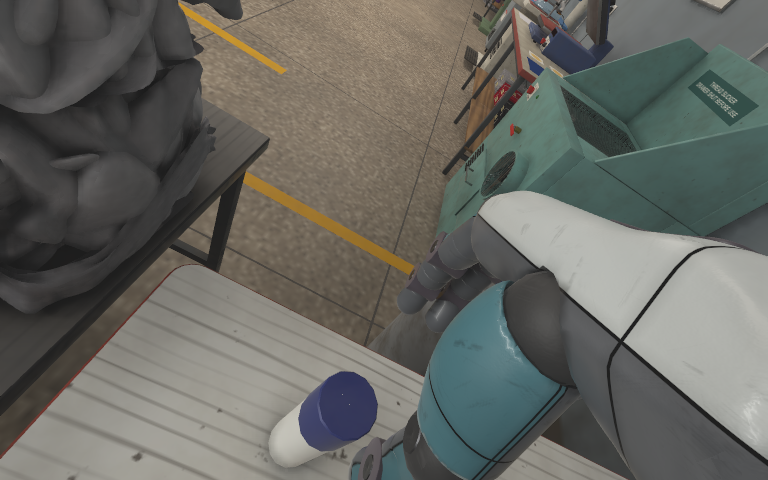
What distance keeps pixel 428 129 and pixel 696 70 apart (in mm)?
1531

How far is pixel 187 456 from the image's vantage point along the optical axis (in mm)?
329

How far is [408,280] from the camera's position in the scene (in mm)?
235

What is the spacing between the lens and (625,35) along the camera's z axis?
2.576 meters

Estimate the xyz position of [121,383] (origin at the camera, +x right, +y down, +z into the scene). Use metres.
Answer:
(-0.253, 0.138, 0.338)

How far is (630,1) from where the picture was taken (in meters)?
2.781

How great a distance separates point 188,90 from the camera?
16.21 inches

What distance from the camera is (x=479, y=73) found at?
326.5 cm

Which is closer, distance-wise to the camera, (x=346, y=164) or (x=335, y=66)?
(x=346, y=164)

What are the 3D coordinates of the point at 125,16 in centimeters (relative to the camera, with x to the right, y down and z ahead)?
(-21.4, -18.5, 29.0)

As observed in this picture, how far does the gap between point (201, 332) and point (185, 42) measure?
1.021ft

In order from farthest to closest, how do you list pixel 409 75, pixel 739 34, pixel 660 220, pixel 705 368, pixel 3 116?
pixel 409 75, pixel 739 34, pixel 660 220, pixel 3 116, pixel 705 368

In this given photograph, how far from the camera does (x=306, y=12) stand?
287.4 cm

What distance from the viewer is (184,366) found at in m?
0.370

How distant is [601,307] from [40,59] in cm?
38.9

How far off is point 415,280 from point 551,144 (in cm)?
124.3

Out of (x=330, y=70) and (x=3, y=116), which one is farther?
(x=330, y=70)

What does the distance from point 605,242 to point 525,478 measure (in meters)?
0.531

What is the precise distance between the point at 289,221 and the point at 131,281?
3.451 feet

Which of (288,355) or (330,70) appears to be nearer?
(288,355)

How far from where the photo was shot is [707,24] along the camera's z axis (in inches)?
72.88

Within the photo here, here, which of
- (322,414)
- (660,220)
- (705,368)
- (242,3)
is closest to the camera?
(705,368)

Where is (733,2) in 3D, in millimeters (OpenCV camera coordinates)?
(1751, -1190, 1758)
